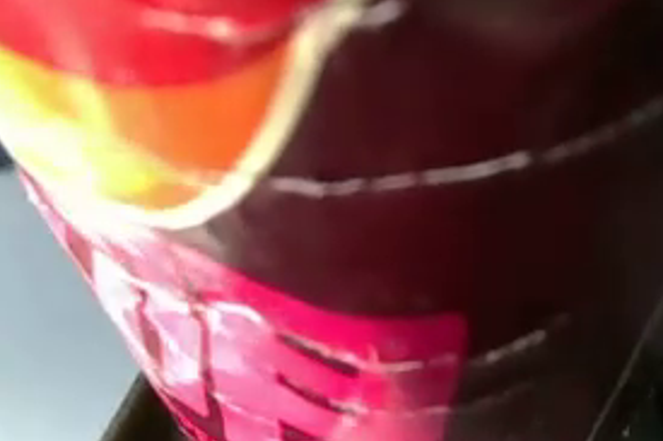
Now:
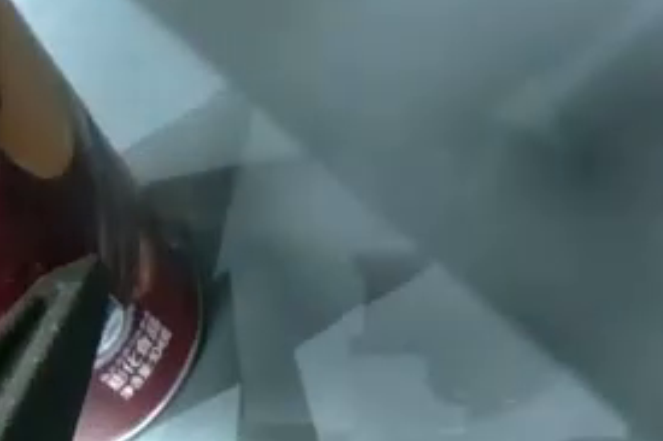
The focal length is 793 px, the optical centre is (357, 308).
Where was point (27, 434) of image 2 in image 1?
on the gripper
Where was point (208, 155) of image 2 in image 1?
out of view
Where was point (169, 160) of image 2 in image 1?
out of view
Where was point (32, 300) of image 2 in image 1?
on the gripper
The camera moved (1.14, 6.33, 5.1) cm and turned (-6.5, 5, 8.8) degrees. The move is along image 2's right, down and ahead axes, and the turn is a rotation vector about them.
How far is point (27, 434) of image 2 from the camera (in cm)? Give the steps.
Match in image 1: it moves with the camera, so can't triangulate
Depth ≈ 9.2 cm
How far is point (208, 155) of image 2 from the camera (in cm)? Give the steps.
Match in image 1: out of view, so can't triangulate
Depth ≈ 22.2 cm
